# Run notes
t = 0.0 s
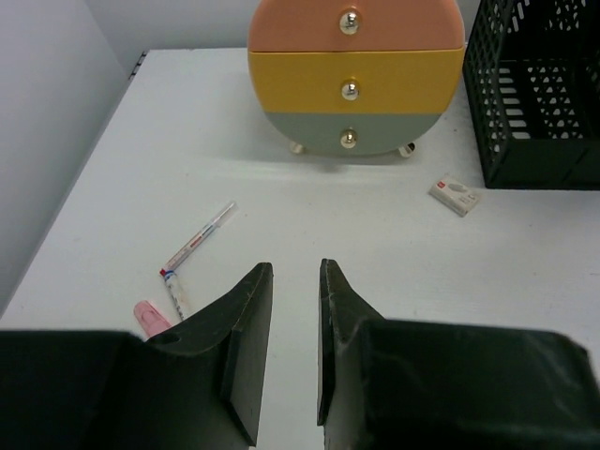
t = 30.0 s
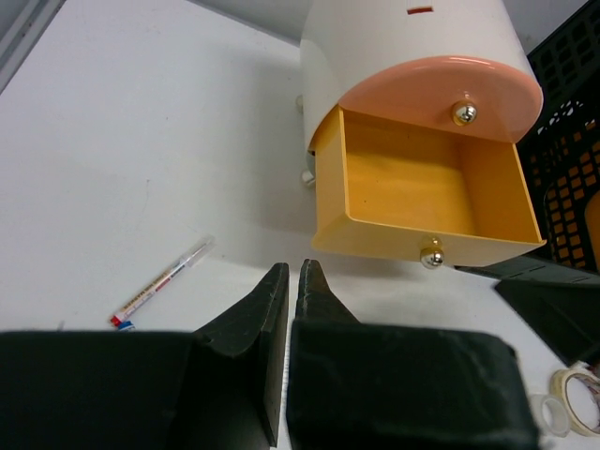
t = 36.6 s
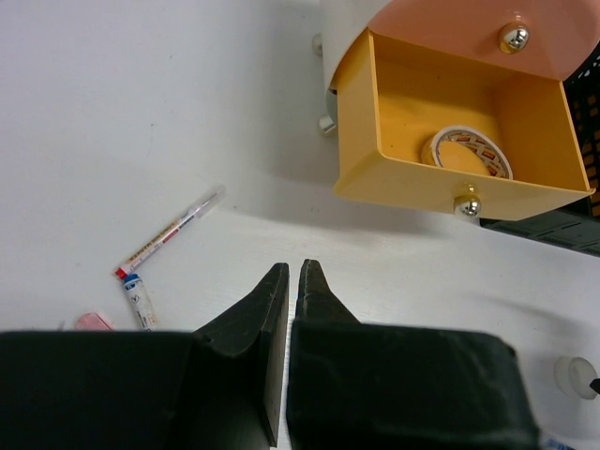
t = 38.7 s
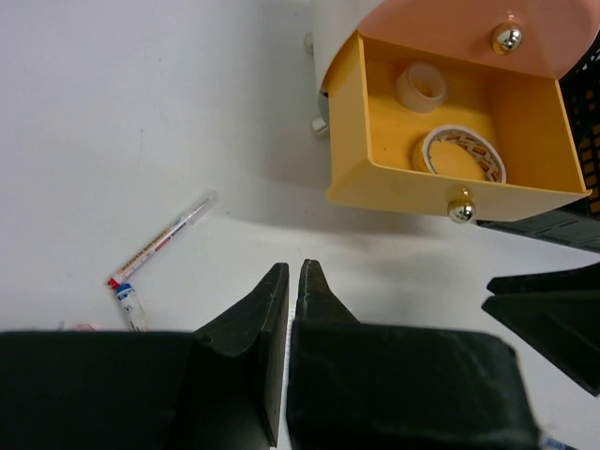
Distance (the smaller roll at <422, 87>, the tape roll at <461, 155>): 8 centimeters
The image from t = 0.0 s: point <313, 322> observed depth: 41 centimeters
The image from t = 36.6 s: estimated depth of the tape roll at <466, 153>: 38 centimeters
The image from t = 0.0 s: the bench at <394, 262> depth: 43 centimeters
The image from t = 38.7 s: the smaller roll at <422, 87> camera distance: 38 centimeters
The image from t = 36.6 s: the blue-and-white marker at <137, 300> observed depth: 32 centimeters
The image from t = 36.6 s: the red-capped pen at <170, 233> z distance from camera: 35 centimeters
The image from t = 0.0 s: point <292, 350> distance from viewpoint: 39 centimeters
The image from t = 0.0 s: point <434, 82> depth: 39 centimeters
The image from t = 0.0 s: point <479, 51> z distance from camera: 51 centimeters
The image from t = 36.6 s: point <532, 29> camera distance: 29 centimeters
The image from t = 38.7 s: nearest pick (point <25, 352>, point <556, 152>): Point <25, 352>
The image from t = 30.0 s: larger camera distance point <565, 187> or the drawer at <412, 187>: Point <565, 187>
